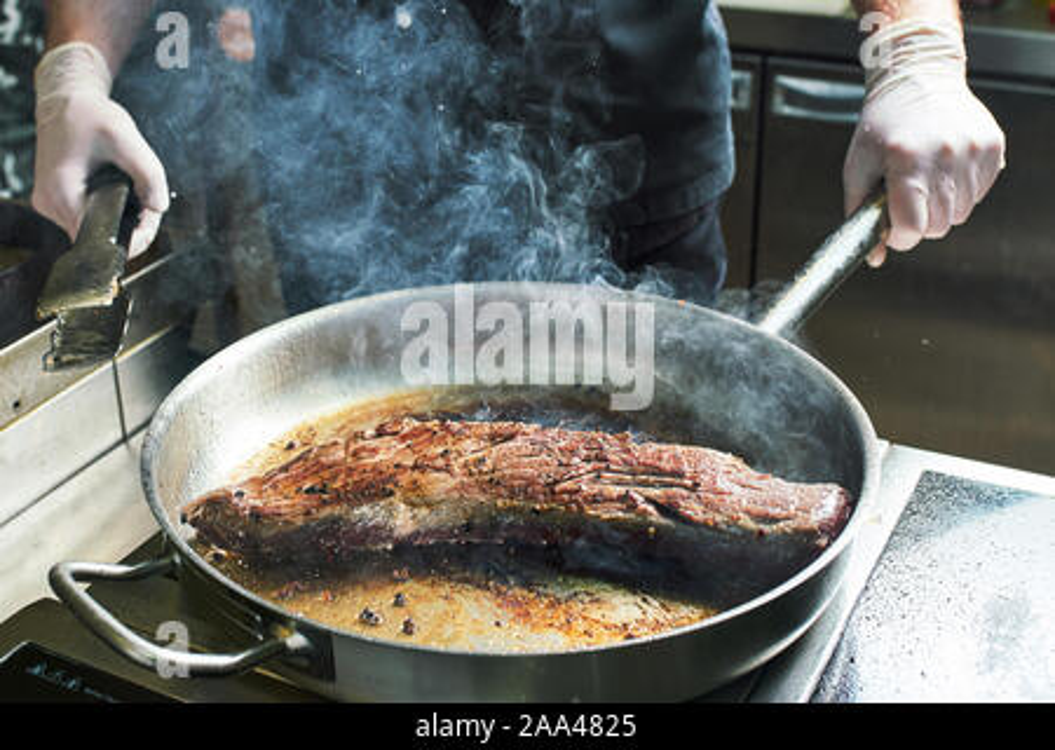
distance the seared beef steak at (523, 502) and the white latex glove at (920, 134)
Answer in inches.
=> 13.1
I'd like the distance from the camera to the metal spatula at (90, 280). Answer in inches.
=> 32.9
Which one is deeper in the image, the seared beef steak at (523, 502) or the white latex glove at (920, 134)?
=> white latex glove
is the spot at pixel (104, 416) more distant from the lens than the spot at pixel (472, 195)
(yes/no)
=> no
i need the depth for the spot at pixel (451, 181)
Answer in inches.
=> 43.5
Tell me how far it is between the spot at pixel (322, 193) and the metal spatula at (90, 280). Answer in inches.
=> 12.8
